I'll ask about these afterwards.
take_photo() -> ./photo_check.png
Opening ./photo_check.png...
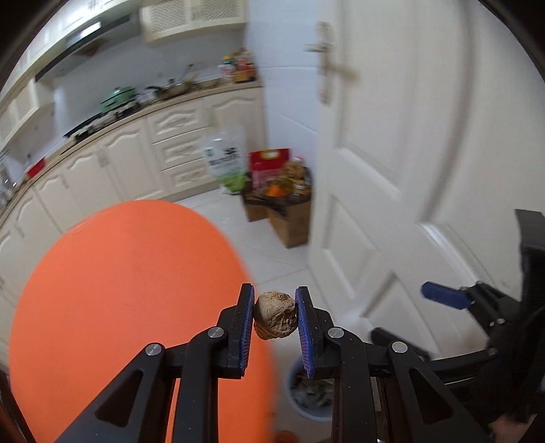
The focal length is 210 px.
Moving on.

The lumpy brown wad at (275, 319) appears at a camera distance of 10 centimeters.
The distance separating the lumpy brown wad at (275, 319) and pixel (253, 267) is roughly 108 centimeters.
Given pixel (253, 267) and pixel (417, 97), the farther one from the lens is pixel (253, 267).
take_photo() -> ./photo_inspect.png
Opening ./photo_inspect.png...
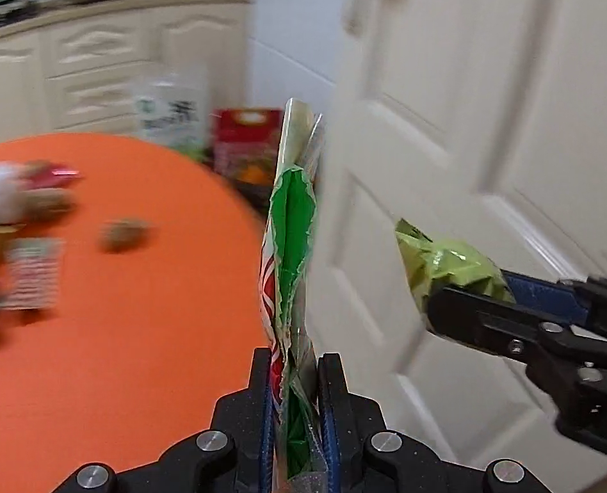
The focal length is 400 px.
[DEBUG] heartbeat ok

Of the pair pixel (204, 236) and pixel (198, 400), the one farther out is pixel (204, 236).
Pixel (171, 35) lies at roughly 143 centimeters from the camera.
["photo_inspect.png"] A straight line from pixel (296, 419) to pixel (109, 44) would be 168 centimeters long.
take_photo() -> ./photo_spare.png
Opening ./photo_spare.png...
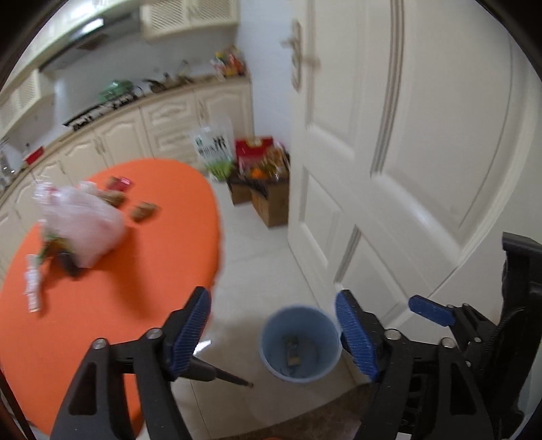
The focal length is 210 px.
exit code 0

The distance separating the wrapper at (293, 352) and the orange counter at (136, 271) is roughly 70 centimeters.
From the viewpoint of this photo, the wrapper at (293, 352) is 74 centimeters away.
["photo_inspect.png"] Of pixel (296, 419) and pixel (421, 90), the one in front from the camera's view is pixel (296, 419).
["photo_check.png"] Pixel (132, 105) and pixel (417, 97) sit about 179 centimeters from each other.
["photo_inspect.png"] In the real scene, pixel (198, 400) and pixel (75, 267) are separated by 16 centimeters, point to point.
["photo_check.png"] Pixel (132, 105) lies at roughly 118 centimeters from the camera.
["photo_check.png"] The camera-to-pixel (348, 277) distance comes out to 73 centimeters.
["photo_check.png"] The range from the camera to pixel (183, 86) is 122 centimeters.
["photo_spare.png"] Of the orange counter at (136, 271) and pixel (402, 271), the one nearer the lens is the orange counter at (136, 271).
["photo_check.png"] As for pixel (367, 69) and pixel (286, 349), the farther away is pixel (286, 349).
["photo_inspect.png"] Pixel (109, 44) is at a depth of 134 centimeters.
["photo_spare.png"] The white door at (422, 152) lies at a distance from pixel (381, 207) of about 15 centimeters.
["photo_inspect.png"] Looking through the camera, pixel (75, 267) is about 28 centimeters away.
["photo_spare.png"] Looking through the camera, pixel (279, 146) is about 116 centimeters away.
